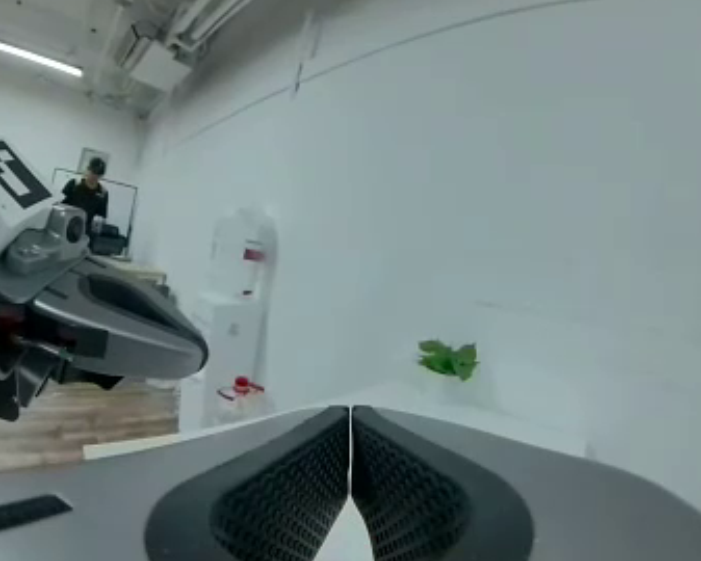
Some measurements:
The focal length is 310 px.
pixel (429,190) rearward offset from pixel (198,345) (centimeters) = 89
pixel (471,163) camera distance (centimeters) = 98
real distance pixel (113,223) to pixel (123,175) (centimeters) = 105
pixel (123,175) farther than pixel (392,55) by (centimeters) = 320
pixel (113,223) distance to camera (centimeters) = 398
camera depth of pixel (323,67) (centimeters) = 155
